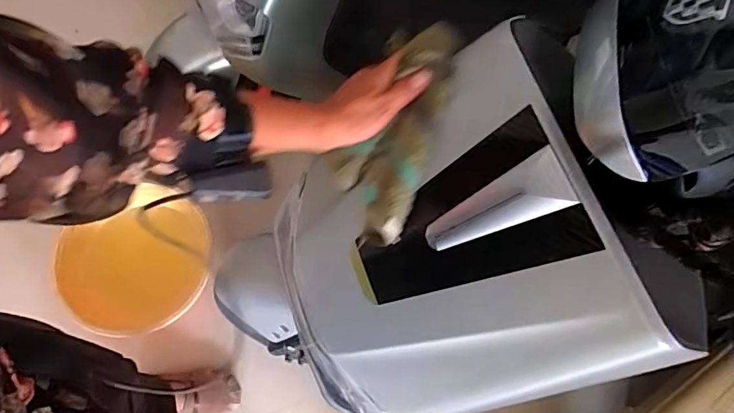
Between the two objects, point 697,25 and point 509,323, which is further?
point 509,323

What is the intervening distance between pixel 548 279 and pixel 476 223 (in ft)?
0.25

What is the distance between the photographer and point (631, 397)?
126.9 cm

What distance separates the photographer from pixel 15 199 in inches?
12.26

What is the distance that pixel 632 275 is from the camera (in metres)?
0.39

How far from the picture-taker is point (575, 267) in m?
0.41

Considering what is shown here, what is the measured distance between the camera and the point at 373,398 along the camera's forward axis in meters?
0.61

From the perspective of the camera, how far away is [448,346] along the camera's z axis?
49.9 cm

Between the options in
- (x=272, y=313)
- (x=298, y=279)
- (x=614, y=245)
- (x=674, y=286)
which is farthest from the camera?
(x=272, y=313)

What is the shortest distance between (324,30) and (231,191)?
1.925ft

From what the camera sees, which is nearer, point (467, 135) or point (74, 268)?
point (467, 135)

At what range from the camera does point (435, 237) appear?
488 millimetres

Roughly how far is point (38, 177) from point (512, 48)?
394mm

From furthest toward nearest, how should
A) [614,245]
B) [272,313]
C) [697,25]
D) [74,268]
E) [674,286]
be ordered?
[74,268] > [272,313] > [674,286] > [614,245] > [697,25]

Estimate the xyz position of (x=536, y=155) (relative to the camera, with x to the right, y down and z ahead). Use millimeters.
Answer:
(142, -43, 423)

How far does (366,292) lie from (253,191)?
7.77 inches

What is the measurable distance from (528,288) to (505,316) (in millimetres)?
36

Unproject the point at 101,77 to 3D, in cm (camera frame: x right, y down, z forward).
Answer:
(-18.6, -9.0, 33.4)

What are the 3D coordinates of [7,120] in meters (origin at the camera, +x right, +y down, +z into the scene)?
(-0.198, -0.047, 0.261)

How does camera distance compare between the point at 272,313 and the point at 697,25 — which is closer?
the point at 697,25

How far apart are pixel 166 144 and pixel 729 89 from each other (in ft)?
1.26

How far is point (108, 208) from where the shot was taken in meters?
0.41

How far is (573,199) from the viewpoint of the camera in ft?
1.33
